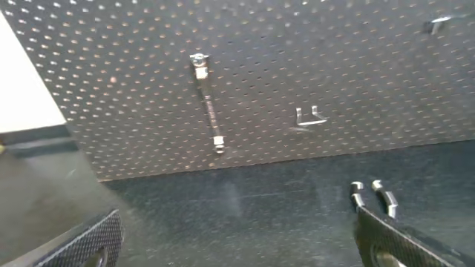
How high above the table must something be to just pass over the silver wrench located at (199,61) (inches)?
9.0
